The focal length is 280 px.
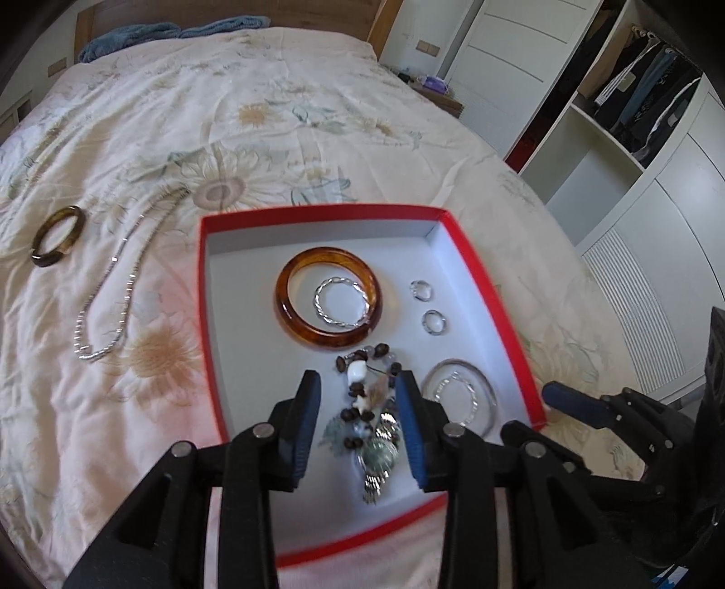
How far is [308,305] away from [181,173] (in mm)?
197

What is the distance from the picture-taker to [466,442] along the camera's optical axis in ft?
0.232

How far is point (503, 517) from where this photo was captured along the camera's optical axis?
13.9cm

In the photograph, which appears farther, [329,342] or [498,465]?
[329,342]

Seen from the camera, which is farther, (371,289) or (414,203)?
(414,203)

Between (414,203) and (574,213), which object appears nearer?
(414,203)

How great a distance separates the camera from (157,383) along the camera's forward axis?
0.435 feet

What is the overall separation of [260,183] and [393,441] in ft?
0.786

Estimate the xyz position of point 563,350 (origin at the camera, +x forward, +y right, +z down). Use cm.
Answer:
(24.2, 22.4, 4.9)

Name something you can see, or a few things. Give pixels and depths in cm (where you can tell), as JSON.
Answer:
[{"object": "silver chain necklace", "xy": [112, 300]}, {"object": "dark bangle", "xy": [59, 234]}, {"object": "bed", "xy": [272, 136], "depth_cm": 28.5}, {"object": "red box", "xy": [206, 290], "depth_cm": 14.8}, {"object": "amber bangle", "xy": [330, 297]}]

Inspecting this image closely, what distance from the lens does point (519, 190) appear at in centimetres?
39.6

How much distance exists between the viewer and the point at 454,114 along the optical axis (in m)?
1.331

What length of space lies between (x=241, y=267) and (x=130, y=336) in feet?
0.311

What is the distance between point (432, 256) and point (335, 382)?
147 millimetres

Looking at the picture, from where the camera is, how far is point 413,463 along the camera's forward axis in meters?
0.078

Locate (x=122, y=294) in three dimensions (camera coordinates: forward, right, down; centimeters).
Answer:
(14.5, -17.0, -0.8)

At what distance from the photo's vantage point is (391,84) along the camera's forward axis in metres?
0.669

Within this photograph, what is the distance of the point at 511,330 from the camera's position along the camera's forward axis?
192mm
